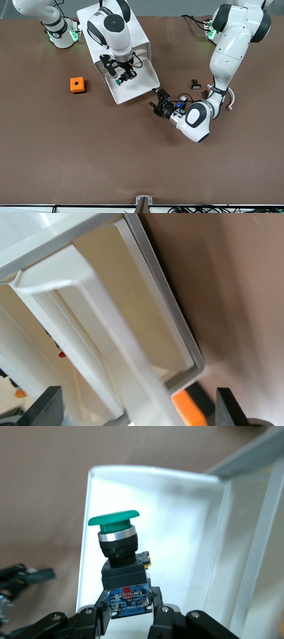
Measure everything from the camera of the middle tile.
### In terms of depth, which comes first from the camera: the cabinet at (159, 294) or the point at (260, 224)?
The point at (260, 224)

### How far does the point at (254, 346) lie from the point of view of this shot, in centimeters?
22.7 cm

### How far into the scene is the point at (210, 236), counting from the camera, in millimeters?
193 mm

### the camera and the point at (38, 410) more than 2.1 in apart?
Yes

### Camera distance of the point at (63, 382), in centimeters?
45.5 cm

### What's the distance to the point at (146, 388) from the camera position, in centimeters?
23.1 cm

